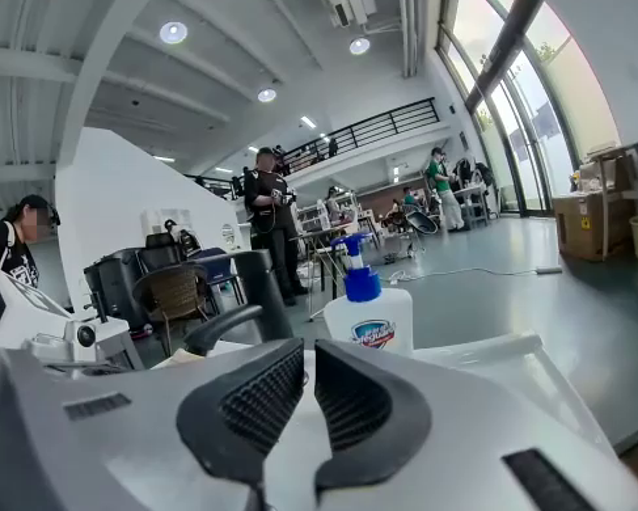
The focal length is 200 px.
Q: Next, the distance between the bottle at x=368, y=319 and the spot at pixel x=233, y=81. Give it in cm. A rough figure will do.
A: 699 cm
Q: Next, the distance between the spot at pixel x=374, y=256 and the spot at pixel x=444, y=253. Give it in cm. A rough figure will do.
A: 120 cm
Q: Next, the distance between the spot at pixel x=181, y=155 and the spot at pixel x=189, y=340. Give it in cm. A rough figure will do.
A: 895 cm
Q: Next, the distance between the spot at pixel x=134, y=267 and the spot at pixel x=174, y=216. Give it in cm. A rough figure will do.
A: 200 cm
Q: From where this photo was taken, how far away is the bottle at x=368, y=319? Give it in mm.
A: 152 mm
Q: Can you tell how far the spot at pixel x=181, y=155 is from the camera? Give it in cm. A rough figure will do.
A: 620 cm
